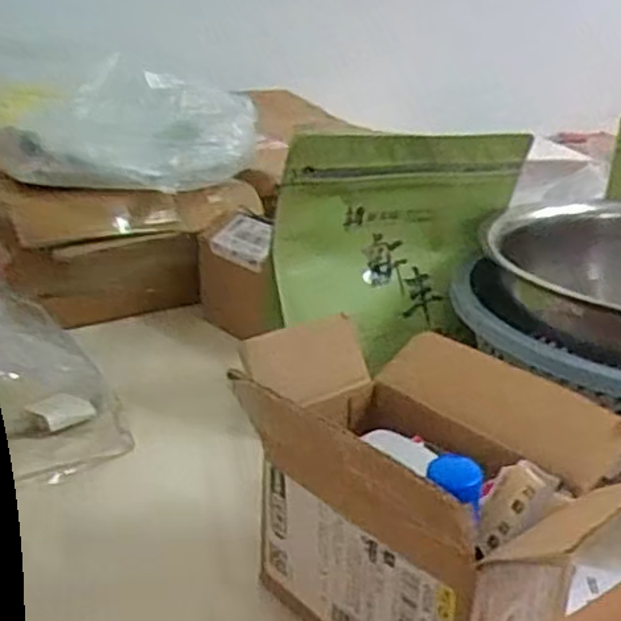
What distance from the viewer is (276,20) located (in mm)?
827

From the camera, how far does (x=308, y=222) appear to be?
576 millimetres

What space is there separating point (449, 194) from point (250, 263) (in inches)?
7.61

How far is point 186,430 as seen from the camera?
0.60 metres

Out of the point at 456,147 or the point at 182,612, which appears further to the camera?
the point at 456,147

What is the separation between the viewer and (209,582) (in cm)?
46.9

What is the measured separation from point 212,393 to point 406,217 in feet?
0.71

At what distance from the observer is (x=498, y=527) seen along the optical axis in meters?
0.36

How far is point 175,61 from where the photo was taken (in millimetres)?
862

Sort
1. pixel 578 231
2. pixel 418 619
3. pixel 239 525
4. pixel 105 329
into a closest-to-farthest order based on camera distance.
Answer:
pixel 418 619, pixel 239 525, pixel 578 231, pixel 105 329

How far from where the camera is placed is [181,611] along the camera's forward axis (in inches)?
17.62

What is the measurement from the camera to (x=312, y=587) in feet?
1.34

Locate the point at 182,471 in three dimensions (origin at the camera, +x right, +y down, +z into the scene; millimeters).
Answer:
(-90, 113, 559)

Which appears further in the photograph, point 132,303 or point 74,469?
point 132,303

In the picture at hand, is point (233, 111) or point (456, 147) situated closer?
point (456, 147)

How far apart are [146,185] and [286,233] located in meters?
0.22

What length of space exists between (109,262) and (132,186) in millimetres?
73

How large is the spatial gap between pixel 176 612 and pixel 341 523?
13.4 centimetres

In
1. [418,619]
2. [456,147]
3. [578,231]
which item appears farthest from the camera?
[578,231]

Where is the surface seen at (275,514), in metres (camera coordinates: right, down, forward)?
(-0.019, 0.109, 0.420)

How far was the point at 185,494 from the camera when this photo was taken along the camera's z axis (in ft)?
1.76

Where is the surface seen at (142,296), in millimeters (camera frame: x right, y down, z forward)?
(-162, -13, 769)
